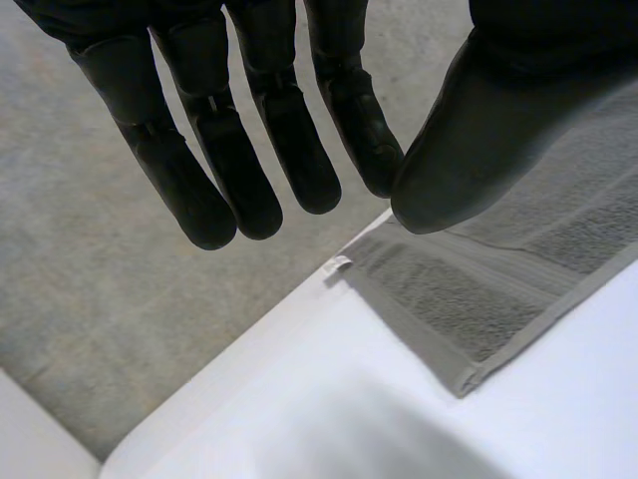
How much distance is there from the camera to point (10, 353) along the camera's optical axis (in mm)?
481

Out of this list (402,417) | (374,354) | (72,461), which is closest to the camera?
(402,417)

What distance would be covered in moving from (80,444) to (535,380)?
1.785 ft

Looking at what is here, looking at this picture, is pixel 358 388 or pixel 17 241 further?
pixel 17 241

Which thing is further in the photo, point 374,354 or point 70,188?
point 70,188

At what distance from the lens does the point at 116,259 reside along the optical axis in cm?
52.1

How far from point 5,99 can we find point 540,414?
2.065 feet

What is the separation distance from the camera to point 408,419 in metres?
0.226

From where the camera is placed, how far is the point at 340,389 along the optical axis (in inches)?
11.53

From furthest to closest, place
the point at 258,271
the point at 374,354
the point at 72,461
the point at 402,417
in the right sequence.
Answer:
1. the point at 258,271
2. the point at 72,461
3. the point at 374,354
4. the point at 402,417

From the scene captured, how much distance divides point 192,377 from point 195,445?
19.9cm

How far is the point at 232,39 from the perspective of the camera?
1.890 ft

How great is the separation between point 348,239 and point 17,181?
1.499ft

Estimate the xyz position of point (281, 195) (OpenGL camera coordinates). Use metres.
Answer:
(-0.059, 0.073, -0.602)

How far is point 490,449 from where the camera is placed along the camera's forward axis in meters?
0.179

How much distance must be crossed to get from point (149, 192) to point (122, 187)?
34mm

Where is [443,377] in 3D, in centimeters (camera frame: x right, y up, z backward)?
(7.5, -8.2, -23.8)

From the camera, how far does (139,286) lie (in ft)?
1.744

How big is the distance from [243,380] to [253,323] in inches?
6.65

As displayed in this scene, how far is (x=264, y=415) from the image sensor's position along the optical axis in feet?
1.074

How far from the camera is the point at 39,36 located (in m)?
0.492

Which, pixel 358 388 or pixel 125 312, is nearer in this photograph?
pixel 358 388

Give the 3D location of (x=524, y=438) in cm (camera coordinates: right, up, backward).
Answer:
(9.2, -8.8, -17.4)
